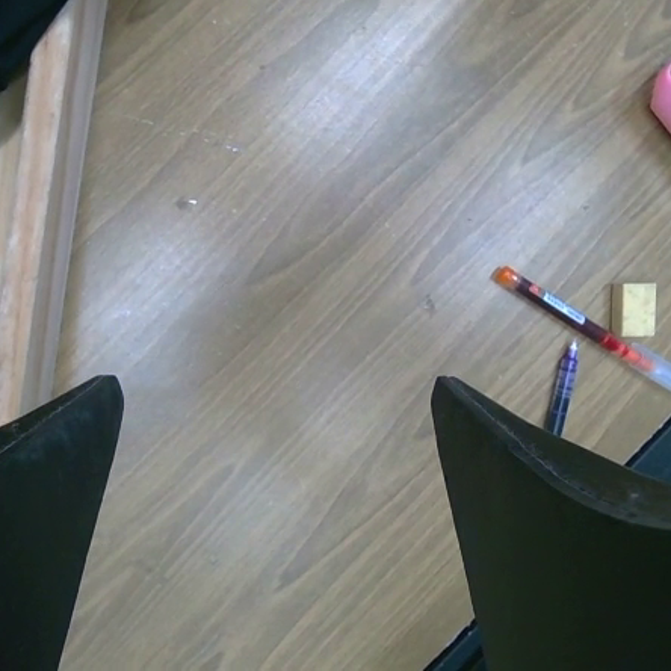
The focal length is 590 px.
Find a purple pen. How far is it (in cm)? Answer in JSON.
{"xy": [556, 417], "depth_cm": 35.6}
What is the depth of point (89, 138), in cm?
32.3
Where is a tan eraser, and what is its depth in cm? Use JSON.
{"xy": [633, 299], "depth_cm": 35.3}
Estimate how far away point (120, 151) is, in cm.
32.6
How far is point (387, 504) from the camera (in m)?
0.355
